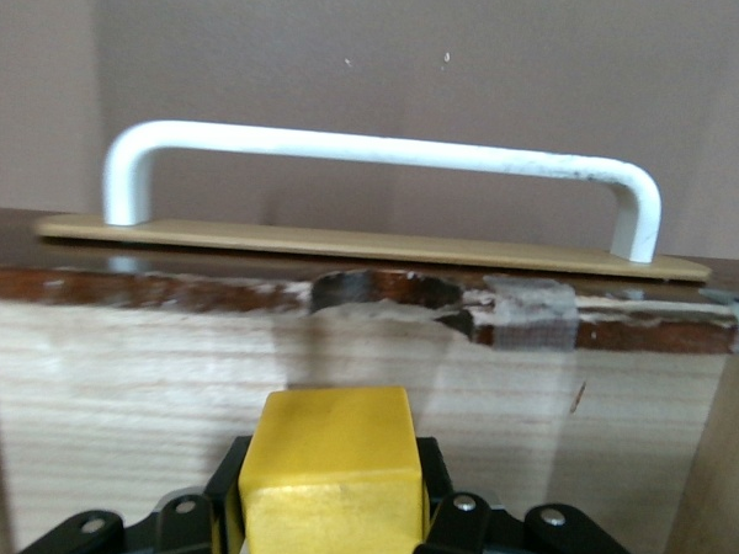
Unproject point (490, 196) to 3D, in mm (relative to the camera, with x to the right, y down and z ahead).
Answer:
(73, -48, 287)

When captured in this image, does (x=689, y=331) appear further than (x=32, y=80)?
No

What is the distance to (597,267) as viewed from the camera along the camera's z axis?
0.14m

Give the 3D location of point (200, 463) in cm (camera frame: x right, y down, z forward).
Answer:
(-6.9, 7.6, 19.2)

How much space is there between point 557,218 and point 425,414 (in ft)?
0.55

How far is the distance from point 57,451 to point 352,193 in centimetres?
19.1

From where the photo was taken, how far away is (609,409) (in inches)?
7.67

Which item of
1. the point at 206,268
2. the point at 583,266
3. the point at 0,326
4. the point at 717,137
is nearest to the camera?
the point at 206,268

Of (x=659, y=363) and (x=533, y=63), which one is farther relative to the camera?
(x=533, y=63)

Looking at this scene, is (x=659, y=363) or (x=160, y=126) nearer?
(x=160, y=126)

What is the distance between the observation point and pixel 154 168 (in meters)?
0.27

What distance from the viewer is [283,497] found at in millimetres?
124

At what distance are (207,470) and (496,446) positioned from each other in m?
0.12

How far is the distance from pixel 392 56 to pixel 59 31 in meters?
0.18

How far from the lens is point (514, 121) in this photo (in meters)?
0.28

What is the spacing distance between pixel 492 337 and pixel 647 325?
0.04 metres

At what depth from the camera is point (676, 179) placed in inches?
11.46

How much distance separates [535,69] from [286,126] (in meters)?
0.14

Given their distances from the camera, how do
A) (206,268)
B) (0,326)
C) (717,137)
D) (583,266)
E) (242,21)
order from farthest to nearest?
1. (717,137)
2. (242,21)
3. (0,326)
4. (583,266)
5. (206,268)

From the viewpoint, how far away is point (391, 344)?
180 mm

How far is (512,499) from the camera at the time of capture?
0.676ft

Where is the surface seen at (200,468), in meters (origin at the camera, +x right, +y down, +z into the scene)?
(-0.069, 0.078, 0.192)

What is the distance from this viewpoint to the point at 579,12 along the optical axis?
0.853ft
